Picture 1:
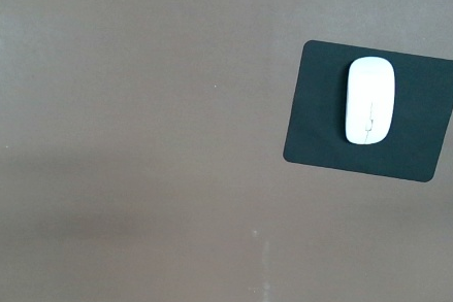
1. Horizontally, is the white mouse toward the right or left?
right
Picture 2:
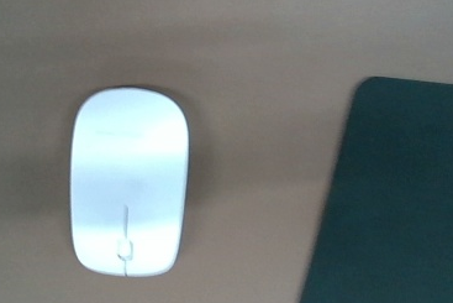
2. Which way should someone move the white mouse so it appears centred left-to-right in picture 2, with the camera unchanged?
right
